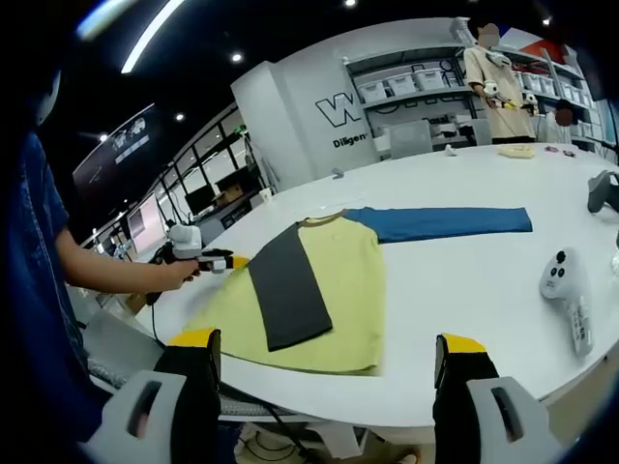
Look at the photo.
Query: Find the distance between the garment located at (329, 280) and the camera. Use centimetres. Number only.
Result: 31.7
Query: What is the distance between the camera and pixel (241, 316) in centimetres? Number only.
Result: 31.1
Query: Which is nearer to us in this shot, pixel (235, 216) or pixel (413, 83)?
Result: pixel (413, 83)
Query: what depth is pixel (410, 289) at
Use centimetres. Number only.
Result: 23.9
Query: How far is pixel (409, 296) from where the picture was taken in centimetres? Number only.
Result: 23.0
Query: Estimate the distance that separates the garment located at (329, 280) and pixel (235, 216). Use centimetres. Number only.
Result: 250.7
